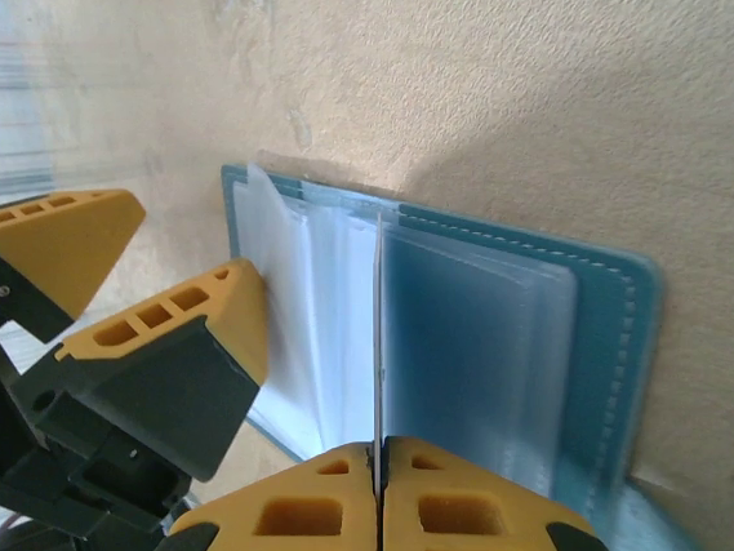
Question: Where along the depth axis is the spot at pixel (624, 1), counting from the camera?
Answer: 0.072 meters

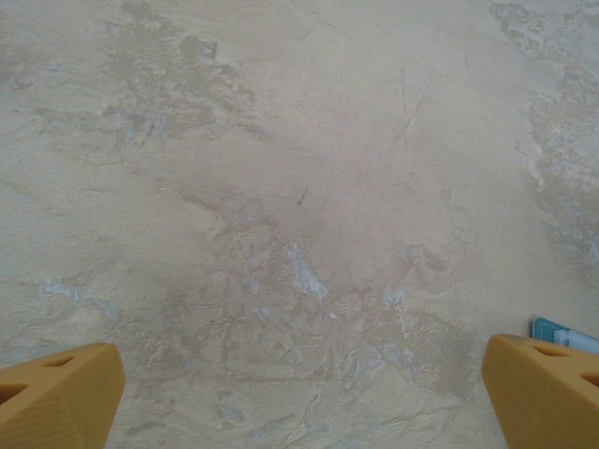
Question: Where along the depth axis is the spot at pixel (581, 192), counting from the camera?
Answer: 0.292 meters

